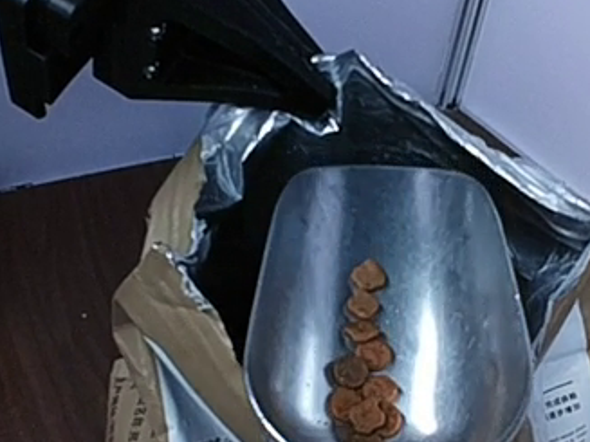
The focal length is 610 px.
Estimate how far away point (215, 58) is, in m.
0.21
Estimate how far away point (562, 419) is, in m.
0.21
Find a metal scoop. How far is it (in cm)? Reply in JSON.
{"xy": [390, 208], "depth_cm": 14.8}
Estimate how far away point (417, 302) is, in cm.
13.0
